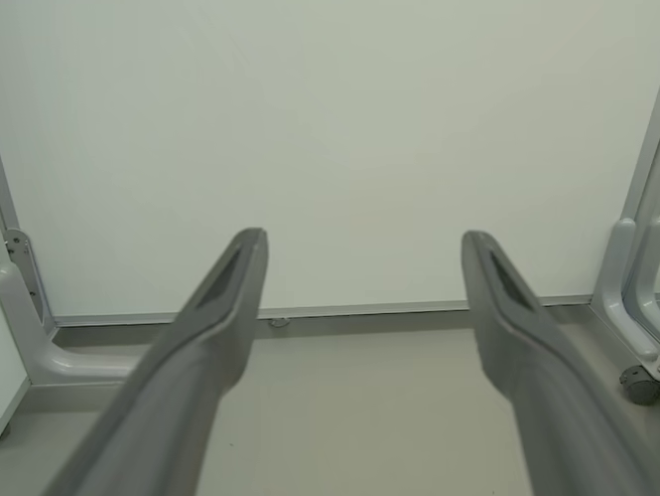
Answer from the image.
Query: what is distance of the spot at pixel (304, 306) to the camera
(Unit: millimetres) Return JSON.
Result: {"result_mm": 831}
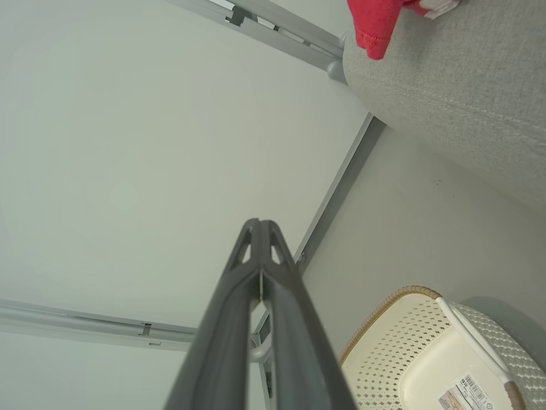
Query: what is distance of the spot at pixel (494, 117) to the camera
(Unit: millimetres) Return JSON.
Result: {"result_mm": 196}
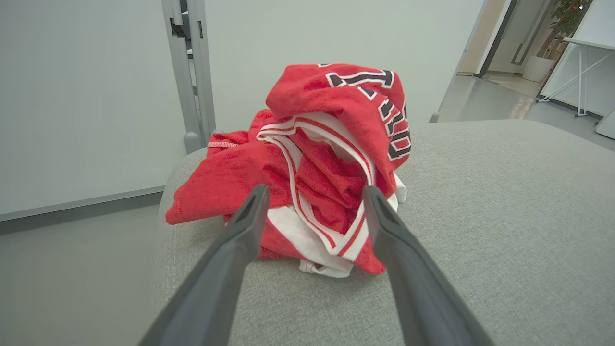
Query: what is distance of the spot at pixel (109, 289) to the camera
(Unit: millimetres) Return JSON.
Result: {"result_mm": 496}
